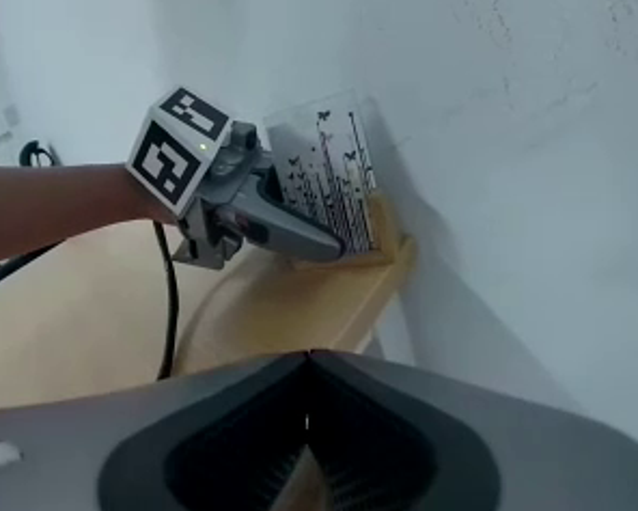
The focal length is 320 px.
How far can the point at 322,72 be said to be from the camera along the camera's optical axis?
9.53 inches

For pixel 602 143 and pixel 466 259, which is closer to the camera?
pixel 602 143

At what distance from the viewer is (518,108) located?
175 millimetres

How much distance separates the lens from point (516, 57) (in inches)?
6.18

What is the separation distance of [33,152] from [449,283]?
5.993ft

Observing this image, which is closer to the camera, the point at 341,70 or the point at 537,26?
the point at 537,26

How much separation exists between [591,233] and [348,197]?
18.2 cm

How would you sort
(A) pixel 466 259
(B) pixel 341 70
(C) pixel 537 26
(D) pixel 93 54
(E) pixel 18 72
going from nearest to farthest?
1. (C) pixel 537 26
2. (B) pixel 341 70
3. (A) pixel 466 259
4. (D) pixel 93 54
5. (E) pixel 18 72

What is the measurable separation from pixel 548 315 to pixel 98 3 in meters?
0.732

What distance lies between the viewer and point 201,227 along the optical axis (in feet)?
0.828

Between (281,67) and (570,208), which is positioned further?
(281,67)

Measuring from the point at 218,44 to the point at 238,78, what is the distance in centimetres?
4.4

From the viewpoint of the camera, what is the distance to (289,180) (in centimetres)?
26.9

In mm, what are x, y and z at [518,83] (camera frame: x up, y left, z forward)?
(102, -126, 166)

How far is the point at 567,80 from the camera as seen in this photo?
0.147 meters

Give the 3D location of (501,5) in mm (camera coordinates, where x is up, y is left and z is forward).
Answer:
(142, -111, 143)

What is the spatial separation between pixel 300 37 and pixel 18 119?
2.734 meters

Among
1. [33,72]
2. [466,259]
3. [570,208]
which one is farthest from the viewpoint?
[33,72]

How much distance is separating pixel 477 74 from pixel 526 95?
0.113ft

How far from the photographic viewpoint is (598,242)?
189mm

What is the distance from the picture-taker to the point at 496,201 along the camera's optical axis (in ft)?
0.732

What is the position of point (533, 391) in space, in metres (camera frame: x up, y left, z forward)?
(-0.148, -0.221, 0.305)

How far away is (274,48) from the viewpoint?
0.831ft
